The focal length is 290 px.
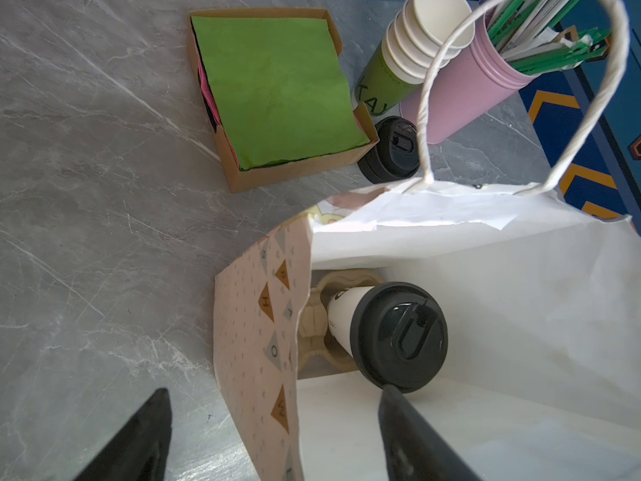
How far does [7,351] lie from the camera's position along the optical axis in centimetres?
23.9

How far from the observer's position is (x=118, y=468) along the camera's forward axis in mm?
58

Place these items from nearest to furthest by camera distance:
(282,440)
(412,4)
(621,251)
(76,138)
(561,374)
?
(282,440) → (621,251) → (561,374) → (76,138) → (412,4)

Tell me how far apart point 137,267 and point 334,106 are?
0.322m

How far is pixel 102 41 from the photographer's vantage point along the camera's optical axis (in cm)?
33.8

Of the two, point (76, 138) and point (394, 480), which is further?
point (76, 138)

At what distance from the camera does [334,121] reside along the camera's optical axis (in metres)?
0.410

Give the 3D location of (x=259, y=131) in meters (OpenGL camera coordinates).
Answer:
(-0.077, 0.125, -0.350)

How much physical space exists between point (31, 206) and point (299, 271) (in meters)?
0.341

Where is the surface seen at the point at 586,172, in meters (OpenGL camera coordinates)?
(0.559, 0.138, -0.719)

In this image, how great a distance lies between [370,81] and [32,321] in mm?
503

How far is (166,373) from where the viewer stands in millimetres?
294

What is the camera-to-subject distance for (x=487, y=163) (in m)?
0.595

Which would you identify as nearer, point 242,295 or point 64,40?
point 242,295

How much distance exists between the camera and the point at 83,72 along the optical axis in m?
0.321

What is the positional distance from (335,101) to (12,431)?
49.6 centimetres

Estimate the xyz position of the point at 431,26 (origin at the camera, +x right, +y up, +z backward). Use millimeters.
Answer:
(124, 230, -357)

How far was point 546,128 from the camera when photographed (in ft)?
2.475

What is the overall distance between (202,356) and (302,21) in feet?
1.442

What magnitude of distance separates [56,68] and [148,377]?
1.167 ft

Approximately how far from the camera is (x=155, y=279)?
30.9cm

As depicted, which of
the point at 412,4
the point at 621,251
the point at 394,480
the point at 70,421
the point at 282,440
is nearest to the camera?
the point at 394,480

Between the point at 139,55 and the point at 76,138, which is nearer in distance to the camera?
the point at 76,138
